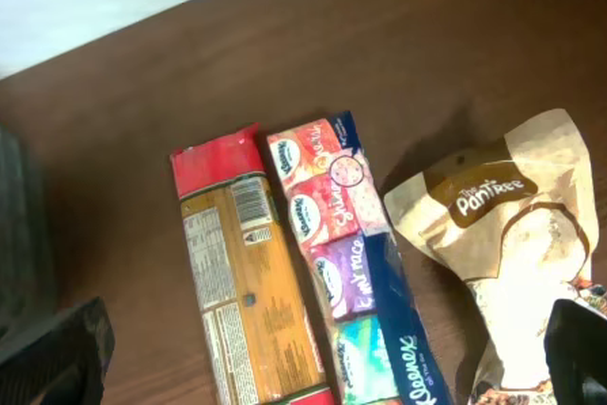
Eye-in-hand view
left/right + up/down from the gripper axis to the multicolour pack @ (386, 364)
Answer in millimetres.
right 35 millimetres, down 165 millimetres
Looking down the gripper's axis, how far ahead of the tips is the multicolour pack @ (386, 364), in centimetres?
approx. 12.9 centimetres
